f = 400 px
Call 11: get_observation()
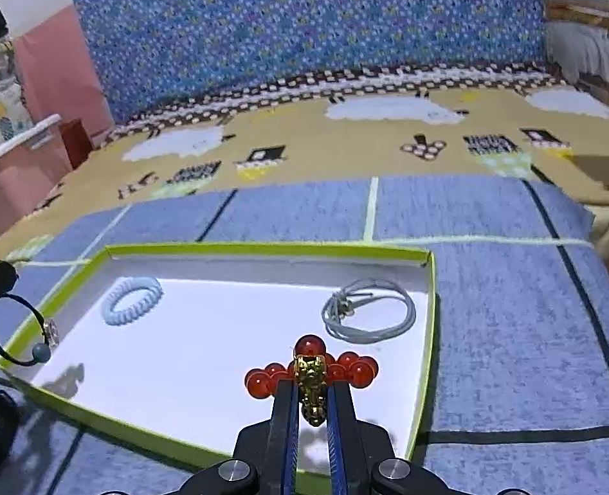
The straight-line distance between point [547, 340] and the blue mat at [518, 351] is 2 centimeters.
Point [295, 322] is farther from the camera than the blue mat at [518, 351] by 5 centimeters.
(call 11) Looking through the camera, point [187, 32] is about 125 centimeters away.
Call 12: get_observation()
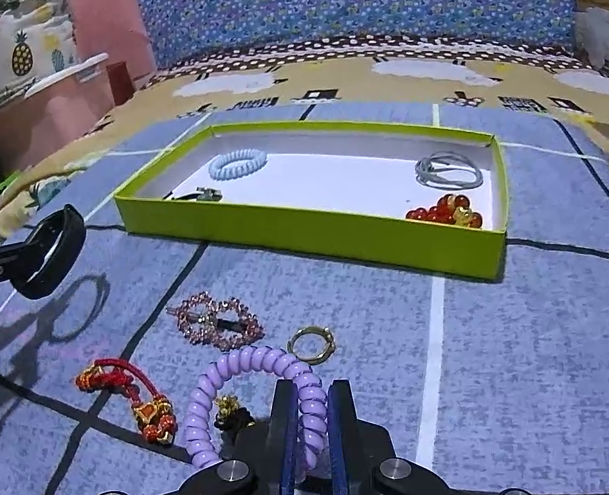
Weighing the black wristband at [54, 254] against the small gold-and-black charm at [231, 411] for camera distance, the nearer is the small gold-and-black charm.
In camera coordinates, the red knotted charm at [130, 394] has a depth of 17 centimeters.
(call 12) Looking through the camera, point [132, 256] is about 27 centimeters away.
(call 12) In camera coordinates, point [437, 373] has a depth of 16 centimeters.
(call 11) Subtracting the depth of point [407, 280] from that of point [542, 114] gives 53 centimeters.
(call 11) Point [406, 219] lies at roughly 33 centimeters from the camera.
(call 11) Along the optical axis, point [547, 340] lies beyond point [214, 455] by 5 centimeters.
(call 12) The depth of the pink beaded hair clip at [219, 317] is 21 centimeters.
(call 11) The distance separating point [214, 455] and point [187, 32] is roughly 146 centimeters.
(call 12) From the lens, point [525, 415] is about 14 centimeters away.
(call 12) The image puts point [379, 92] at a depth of 78 centimeters.
